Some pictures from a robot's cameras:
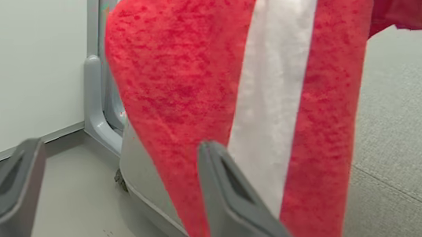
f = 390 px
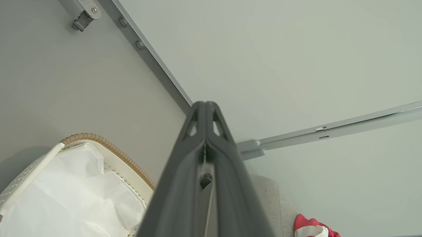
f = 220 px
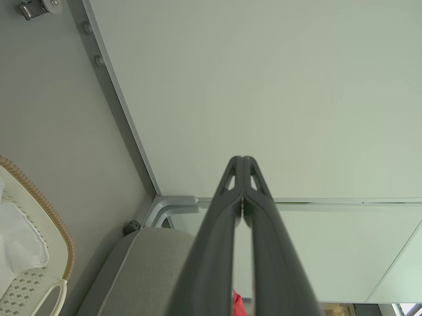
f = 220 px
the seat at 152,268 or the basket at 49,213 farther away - the seat
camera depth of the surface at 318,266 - 40.7 in
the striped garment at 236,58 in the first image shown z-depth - 8.9 in
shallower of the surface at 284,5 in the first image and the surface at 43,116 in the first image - the surface at 284,5 in the first image
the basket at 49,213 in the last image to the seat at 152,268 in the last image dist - 14.7 in
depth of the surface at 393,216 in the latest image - 31.1 in
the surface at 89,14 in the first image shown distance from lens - 31.1 in
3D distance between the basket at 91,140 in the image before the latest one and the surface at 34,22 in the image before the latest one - 15.0 in
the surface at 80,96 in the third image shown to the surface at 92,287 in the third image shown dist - 23.8 in
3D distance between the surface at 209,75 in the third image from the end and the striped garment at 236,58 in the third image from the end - 0.7 in
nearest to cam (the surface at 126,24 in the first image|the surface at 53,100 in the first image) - the surface at 126,24 in the first image
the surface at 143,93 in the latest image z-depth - 29.4 in
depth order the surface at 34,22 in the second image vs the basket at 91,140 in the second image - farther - the surface at 34,22 in the second image
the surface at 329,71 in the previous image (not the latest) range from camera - 29.0 in
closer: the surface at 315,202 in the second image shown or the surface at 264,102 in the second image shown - the surface at 264,102 in the second image shown
